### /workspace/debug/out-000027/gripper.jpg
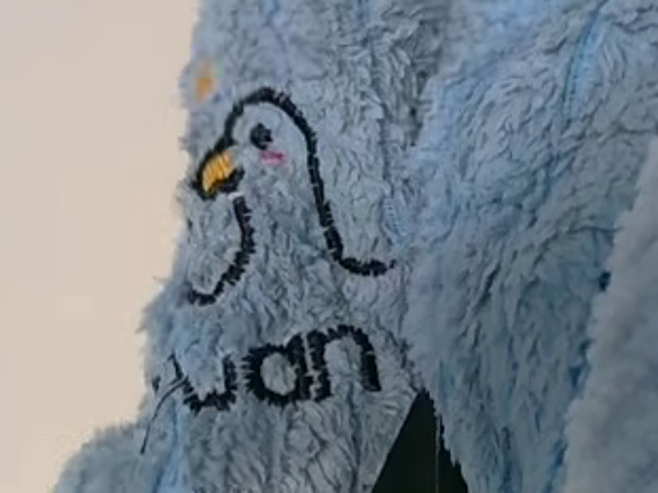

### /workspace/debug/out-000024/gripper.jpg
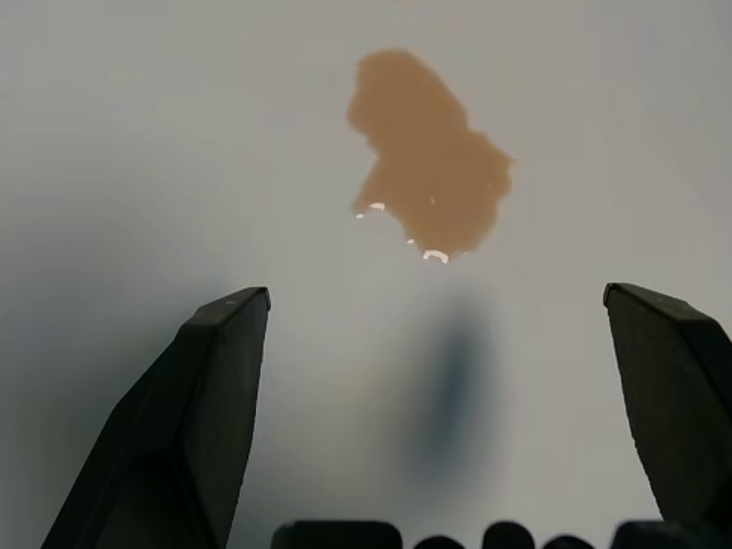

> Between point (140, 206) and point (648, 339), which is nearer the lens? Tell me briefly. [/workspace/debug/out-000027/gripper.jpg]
Point (648, 339) and point (140, 206) differ in depth, and the closer of them is point (648, 339).
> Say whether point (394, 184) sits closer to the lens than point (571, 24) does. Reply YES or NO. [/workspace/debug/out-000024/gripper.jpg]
YES
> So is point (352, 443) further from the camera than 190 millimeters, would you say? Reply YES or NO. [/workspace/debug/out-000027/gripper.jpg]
NO
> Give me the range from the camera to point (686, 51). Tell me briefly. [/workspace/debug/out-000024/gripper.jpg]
Relative to the camera, point (686, 51) sits at a depth of 214 millimeters.
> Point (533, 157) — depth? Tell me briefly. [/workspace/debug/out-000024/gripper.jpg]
The distance from the camera to point (533, 157) is 184 millimeters.
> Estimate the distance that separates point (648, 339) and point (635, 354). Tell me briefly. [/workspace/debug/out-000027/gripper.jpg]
distance from point (648, 339) to point (635, 354) is roughly 2 millimeters
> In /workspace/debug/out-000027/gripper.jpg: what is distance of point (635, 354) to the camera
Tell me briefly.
The camera sees point (635, 354) at a depth of 73 millimeters.
